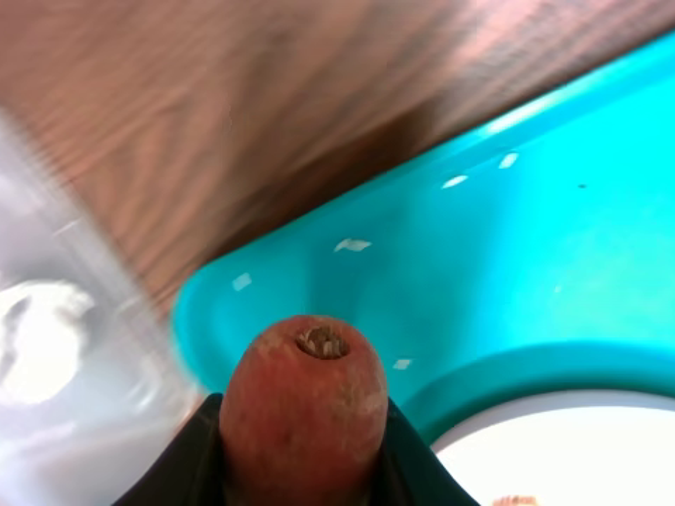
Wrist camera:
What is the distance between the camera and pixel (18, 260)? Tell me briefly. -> The range from the camera to pixel (18, 260) is 0.232 m.
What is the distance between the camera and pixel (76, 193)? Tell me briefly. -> The range from the camera to pixel (76, 193) is 0.214 m.
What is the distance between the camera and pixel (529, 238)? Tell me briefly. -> The range from the camera to pixel (529, 238) is 0.188 m.
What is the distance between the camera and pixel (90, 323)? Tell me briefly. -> The range from the camera to pixel (90, 323) is 0.226 m.
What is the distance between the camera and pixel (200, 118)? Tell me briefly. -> The range from the camera to pixel (200, 118) is 0.189 m.
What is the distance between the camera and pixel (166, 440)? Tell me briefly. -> The range from the camera to pixel (166, 440) is 0.276 m.
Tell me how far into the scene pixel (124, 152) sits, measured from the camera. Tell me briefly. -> From the viewpoint of this photo, pixel (124, 152) is 0.201 m away.
